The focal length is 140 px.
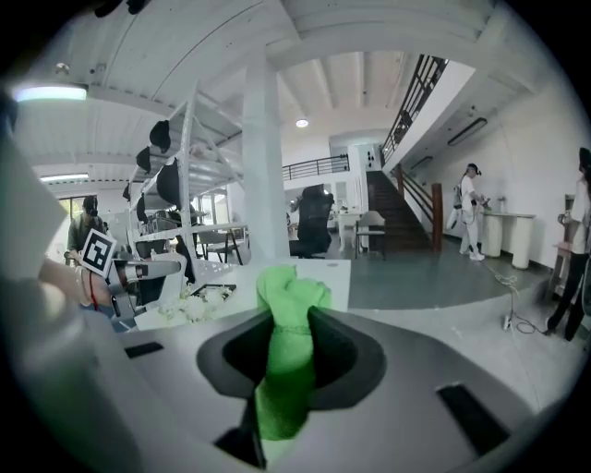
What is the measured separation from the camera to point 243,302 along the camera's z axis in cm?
41.7

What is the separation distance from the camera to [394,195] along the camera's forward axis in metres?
3.706

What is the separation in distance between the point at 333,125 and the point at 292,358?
728.2cm

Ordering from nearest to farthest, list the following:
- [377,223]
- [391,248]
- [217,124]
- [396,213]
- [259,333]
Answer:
[259,333]
[217,124]
[377,223]
[391,248]
[396,213]

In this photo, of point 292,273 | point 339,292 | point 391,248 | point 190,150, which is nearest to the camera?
point 292,273

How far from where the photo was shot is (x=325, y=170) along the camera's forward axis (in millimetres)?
5854

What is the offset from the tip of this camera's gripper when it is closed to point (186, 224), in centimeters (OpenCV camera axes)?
(-56.1, -11.9, 48.2)

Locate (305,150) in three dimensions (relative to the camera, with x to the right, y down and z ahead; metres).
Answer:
(0.316, -4.019, 5.787)

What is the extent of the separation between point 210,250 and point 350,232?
104.41 inches

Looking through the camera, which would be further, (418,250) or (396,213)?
(396,213)

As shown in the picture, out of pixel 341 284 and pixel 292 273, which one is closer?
pixel 292 273

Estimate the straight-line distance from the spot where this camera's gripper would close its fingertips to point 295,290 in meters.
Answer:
0.014

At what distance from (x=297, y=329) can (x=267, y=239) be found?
89.1 cm

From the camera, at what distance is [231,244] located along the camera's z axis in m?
1.762

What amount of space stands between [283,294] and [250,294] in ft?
1.455

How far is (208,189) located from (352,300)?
5.824ft

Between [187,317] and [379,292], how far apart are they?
1465 millimetres

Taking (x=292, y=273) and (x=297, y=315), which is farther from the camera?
(x=292, y=273)

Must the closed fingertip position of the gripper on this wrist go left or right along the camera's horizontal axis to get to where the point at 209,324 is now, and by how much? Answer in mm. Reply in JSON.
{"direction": "left", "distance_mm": 44}

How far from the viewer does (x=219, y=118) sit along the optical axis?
79.1 cm

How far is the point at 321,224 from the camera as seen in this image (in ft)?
4.623

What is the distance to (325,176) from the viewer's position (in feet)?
18.510

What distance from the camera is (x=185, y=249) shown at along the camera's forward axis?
23.58 inches

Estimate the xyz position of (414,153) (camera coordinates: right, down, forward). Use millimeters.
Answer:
(3242, -2336, 2861)

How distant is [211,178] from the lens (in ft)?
3.470

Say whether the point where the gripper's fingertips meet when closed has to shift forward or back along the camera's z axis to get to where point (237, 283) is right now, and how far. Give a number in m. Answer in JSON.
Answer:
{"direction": "forward", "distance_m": 0.465}

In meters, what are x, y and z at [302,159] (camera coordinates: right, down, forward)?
(0.189, -3.601, 5.925)
